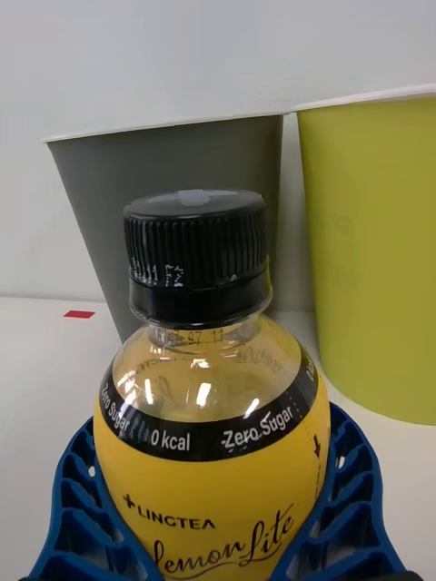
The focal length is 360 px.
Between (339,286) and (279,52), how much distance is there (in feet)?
0.81

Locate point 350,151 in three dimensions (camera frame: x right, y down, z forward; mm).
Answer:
(79, -83, 206)

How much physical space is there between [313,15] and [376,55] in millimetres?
69

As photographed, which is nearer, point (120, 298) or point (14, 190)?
point (120, 298)

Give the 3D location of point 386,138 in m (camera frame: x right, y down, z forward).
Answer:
(0.091, -0.082, 0.187)

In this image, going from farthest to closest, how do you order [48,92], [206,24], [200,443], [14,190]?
[14,190] > [48,92] > [206,24] > [200,443]

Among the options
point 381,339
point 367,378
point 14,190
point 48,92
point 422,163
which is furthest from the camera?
point 14,190

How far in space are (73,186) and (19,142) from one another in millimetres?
282

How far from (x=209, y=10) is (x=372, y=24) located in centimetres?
15.5

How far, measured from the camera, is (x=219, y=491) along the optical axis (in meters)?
0.08

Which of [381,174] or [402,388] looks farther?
[402,388]

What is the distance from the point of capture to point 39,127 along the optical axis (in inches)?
17.75

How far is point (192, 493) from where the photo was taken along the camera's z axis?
80 mm

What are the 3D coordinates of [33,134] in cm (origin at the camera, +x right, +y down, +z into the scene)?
(-23.5, -20.5, 45.8)

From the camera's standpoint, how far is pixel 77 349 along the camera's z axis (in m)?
0.42

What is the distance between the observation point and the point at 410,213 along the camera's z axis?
0.654 ft

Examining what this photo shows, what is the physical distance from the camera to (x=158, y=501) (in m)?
0.08

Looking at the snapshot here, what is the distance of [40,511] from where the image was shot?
0.779 feet

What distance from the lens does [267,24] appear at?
0.34 metres

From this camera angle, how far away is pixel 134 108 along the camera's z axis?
40.9cm

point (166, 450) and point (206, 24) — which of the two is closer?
point (166, 450)

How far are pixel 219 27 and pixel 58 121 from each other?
224 millimetres

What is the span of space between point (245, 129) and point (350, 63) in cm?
18.0
